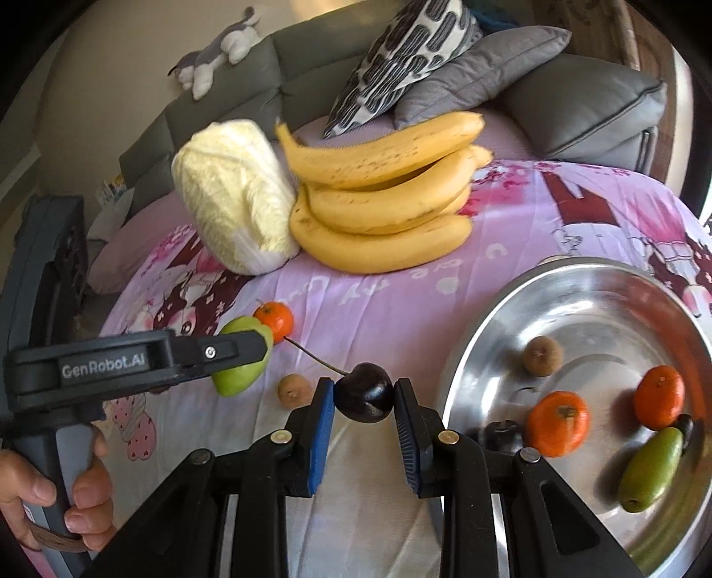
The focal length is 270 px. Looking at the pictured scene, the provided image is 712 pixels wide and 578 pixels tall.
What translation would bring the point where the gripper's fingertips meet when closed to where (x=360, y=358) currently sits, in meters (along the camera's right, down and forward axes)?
(-0.002, -0.004, 0.070)

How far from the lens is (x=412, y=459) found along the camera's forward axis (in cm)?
7.8

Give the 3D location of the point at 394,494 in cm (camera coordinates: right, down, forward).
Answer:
(2.0, 10.7, 13.6)

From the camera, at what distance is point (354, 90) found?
40.3cm

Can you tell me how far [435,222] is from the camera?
226 mm

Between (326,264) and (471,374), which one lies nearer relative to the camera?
(471,374)

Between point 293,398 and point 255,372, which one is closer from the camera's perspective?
point 255,372

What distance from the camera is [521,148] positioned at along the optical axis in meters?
0.320

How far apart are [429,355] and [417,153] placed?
0.159 metres

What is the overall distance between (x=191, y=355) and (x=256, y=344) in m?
0.048

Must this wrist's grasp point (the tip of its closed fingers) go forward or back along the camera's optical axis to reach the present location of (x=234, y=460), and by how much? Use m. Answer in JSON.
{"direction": "back", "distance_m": 0.057}

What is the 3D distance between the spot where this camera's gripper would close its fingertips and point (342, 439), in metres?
0.061

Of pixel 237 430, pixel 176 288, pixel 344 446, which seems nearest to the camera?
pixel 344 446

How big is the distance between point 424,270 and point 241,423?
0.201 meters

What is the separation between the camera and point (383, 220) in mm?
211

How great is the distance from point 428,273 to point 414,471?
179 millimetres

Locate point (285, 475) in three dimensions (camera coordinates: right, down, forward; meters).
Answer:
(-0.023, 0.048, 0.069)

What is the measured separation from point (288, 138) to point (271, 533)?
26.8cm

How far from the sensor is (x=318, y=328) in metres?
0.227

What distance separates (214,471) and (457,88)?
0.573 m

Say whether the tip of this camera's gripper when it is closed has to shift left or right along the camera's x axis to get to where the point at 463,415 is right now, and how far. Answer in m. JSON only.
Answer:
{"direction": "right", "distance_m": 0.055}

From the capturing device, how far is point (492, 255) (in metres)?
0.215

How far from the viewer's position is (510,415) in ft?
0.463

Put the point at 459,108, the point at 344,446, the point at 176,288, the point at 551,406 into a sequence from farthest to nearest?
the point at 459,108 > the point at 176,288 > the point at 344,446 > the point at 551,406

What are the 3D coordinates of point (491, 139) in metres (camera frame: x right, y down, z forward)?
(0.215, -0.287, 0.346)

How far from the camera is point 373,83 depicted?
14.56 inches

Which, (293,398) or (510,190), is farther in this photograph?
(510,190)
